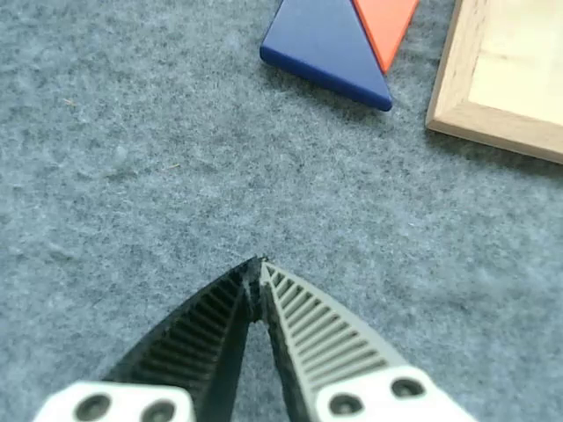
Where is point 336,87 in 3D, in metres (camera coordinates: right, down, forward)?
(0.019, -0.042, 0.131)

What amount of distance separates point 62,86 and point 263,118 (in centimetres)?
7.0

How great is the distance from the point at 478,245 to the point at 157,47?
0.127 m

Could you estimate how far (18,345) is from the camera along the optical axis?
12.8cm

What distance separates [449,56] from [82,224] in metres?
0.132

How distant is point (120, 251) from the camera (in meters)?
0.130

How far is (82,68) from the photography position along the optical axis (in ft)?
0.456

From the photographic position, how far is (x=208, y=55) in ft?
0.457

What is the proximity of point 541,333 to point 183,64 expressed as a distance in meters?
0.147

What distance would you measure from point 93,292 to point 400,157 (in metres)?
0.109

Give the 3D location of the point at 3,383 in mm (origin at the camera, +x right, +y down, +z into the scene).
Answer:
(-88, 54, 126)

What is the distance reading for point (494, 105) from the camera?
131mm

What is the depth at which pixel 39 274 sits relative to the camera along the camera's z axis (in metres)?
0.130

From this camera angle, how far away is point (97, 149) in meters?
0.135

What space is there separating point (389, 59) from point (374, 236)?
58mm

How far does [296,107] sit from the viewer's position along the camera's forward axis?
0.451ft

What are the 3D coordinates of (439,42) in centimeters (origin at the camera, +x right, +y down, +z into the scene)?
(5.6, -6.0, 13.9)

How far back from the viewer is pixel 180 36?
14.0 cm
